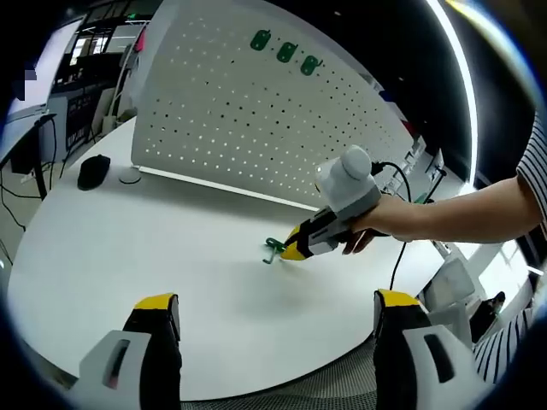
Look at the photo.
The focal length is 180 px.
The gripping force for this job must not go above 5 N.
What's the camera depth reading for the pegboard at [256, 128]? Approximately 0.323 m
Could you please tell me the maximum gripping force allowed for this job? 5 N
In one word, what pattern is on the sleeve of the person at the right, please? Striped
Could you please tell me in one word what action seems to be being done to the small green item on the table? Grasping
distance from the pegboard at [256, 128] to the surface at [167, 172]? Approximately 0.211 m
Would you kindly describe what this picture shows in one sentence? A person's hand holds a white and black device with yellow tips against a small green item on a white table, in front of a white pegboard with three green pieces near its top.
